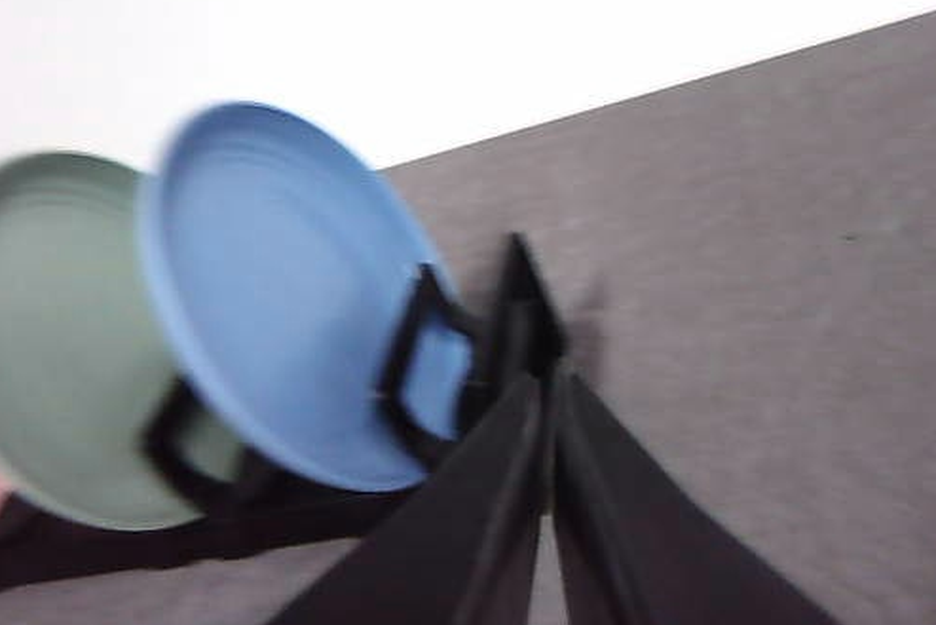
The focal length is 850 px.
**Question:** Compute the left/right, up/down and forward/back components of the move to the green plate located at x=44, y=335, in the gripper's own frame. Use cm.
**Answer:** It's 23.7 centimeters to the left, 13.7 centimeters down and 25.3 centimeters forward in the gripper's frame.

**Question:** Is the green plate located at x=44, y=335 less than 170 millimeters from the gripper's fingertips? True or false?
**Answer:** False

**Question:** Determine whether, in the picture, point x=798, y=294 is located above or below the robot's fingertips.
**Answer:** Point x=798, y=294 appears above the robot's fingertips in the picture.

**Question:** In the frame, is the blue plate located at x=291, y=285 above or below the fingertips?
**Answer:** In the frame, the blue plate located at x=291, y=285 is above the fingertips.

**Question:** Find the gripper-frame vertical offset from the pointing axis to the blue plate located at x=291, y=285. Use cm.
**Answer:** For the arm to point straight at the blue plate located at x=291, y=285, its up/down shift in the gripper's own frame is 11.7 centimeters down.

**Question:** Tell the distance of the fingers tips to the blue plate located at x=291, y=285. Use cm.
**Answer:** About 31.4 centimeters straight-line.

